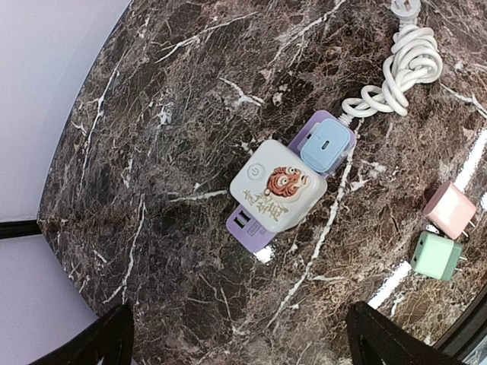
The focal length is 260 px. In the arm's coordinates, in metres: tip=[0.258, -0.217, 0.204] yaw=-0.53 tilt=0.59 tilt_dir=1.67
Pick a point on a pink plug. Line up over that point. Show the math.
Pink plug: pixel (449, 209)
Going straight down, the gripper lands at: (308, 240)
Error right in the picture ≈ 0.148 m
Error up in the picture ≈ 0.031 m
Picture right, in the arm's axes = (cos(yaw), sin(yaw)) = (cos(-0.53), sin(-0.53)) = (0.863, -0.506)
Picture up, in the arm's axes = (-sin(yaw), cos(yaw)) = (0.506, 0.863)
Move = error right × picture right + error up × picture up = 0.148 × (0.863, -0.506) + 0.031 × (0.506, 0.863) = (0.143, -0.048) m
Goal = tip + move = (0.258, -0.217) + (0.143, -0.048) = (0.401, -0.265) m
Distance to move = √(0.143² + (-0.048)²) = 0.151 m
Lined up to begin with (within 0.02 m)? 0.151 ≥ 0.02, so no
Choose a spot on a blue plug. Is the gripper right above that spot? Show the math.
Blue plug: pixel (329, 144)
Going straight down, the gripper lands at: (308, 240)
Error right in the picture ≈ 0.028 m
Error up in the picture ≈ 0.088 m
Picture right, in the arm's axes = (cos(yaw), sin(yaw)) = (cos(-0.53), sin(-0.53)) = (0.863, -0.506)
Picture up, in the arm's axes = (-sin(yaw), cos(yaw)) = (0.506, 0.863)
Move = error right × picture right + error up × picture up = 0.028 × (0.863, -0.506) + 0.088 × (0.506, 0.863) = (0.069, 0.062) m
Goal = tip + move = (0.258, -0.217) + (0.069, 0.062) = (0.327, -0.155) m
Distance to move = √(0.069² + 0.062²) = 0.093 m
Lined up (within 0.02 m)? 0.093 ≥ 0.02, so no
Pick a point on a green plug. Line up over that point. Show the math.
Green plug: pixel (437, 254)
Going straight down, the gripper lands at: (308, 240)
Error right in the picture ≈ 0.136 m
Error up in the picture ≈ -0.012 m
Picture right, in the arm's axes = (cos(yaw), sin(yaw)) = (cos(-0.53), sin(-0.53)) = (0.863, -0.506)
Picture up, in the arm's axes = (-sin(yaw), cos(yaw)) = (0.506, 0.863)
Move = error right × picture right + error up × picture up = 0.136 × (0.863, -0.506) + (-0.012) × (0.506, 0.863) = (0.111, -0.079) m
Goal = tip + move = (0.258, -0.217) + (0.111, -0.079) = (0.369, -0.296) m
Distance to move = √(0.111² + (-0.079)²) = 0.136 m
Lined up to begin with (within 0.02 m)? 0.136 ≥ 0.02, so no
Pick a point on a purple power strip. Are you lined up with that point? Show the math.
Purple power strip: pixel (244, 227)
Going straight down, the gripper lands at: (308, 240)
Error right in the picture ≈ -0.061 m
Error up in the picture ≈ 0.017 m
Picture right, in the arm's axes = (cos(yaw), sin(yaw)) = (cos(-0.53), sin(-0.53)) = (0.863, -0.506)
Picture up, in the arm's axes = (-sin(yaw), cos(yaw)) = (0.506, 0.863)
Move = error right × picture right + error up × picture up = -0.061 × (0.863, -0.506) + 0.017 × (0.506, 0.863) = (-0.044, 0.046) m
Goal = tip + move = (0.258, -0.217) + (-0.044, 0.046) = (0.214, -0.171) m
Distance to move = √((-0.044)² + 0.046²) = 0.064 m
Lined up (within 0.02 m)? 0.064 ≥ 0.02, so no
